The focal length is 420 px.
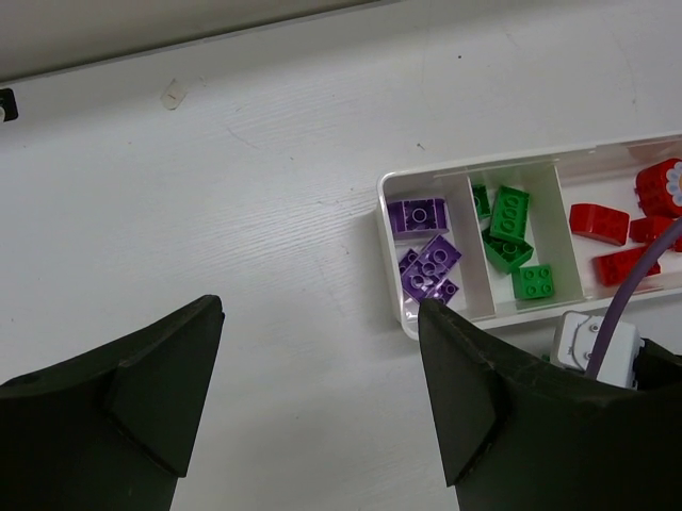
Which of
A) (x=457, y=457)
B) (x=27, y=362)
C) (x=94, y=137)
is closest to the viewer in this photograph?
(x=457, y=457)

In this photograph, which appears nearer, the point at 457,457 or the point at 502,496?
the point at 502,496

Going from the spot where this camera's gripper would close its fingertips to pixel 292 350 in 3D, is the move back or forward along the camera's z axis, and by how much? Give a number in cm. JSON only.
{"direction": "forward", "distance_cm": 26.5}

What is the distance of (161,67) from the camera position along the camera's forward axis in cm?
43.4

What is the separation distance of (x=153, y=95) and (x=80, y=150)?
9.3cm

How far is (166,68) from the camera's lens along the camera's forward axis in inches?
17.09

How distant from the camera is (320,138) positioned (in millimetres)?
442

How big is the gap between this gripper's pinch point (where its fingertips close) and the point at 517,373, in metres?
0.080

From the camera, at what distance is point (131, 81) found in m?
0.428

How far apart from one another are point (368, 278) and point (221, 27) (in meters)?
0.310

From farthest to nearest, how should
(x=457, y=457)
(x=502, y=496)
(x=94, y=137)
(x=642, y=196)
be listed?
1. (x=642, y=196)
2. (x=94, y=137)
3. (x=457, y=457)
4. (x=502, y=496)

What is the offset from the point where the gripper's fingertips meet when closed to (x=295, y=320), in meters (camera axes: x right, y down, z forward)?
(-0.032, 0.045, 0.269)

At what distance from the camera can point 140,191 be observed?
0.420m

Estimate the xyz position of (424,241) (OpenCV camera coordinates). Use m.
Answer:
(0.095, -0.019, 0.432)

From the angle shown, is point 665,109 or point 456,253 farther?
point 665,109

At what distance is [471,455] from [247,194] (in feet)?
1.227

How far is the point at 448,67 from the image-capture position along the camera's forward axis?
18.28 inches

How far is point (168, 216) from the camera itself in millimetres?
420

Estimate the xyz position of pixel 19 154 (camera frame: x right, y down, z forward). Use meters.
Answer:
(-0.312, -0.104, 0.412)

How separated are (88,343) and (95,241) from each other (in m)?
0.100

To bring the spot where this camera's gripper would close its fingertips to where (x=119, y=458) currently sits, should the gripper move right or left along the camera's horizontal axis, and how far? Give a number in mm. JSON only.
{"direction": "left", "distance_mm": 36}

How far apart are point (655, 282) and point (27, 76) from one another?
0.678 metres

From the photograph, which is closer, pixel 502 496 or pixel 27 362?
pixel 502 496

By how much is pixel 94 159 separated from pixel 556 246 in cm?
46.8

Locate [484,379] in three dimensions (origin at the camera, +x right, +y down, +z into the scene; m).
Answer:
(0.030, 0.024, 0.084)

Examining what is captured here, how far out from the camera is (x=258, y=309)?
0.417 meters

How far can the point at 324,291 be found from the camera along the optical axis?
1.392ft
